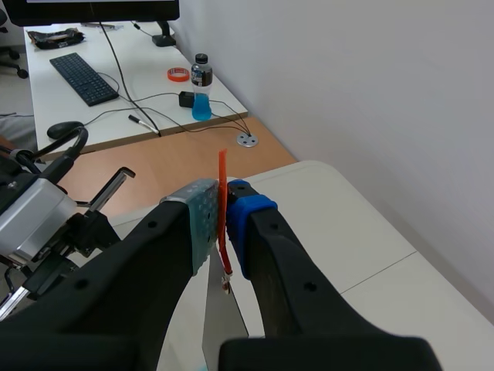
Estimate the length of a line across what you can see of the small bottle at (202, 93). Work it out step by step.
True size ≈ 22.1 cm
Endpoints: (202, 53), (202, 120)
Apparent size = 120 - 53 = 67 px
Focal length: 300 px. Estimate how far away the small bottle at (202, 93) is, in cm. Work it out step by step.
Depth = focal length · true size / apparent size = 300 · 22.1 / 67 = 99.0 cm
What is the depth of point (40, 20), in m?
1.068
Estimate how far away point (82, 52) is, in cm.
130.7
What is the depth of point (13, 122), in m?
1.168
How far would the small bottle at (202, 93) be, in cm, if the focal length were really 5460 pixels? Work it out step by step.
Depth = focal length · true size / apparent size = 5460 · 22.1 / 67 = 1801.0 cm
